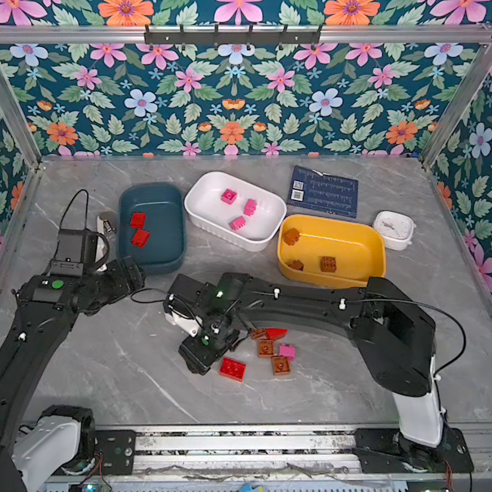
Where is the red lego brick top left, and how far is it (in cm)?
(140, 240), 103.4 cm
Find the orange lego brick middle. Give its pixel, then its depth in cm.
(265, 349), 86.4 cm
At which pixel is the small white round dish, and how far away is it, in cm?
(397, 229), 102.4 cm
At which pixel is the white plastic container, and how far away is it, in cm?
(256, 227), 106.4 cm
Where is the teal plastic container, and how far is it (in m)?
(164, 239), 1.034 m
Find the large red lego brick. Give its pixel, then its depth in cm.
(230, 369), 83.9 cm
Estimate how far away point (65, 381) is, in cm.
83.6
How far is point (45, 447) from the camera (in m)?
0.551
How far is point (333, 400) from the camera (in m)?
0.813
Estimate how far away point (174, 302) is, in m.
0.691
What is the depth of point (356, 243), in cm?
104.2
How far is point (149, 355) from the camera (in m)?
0.868
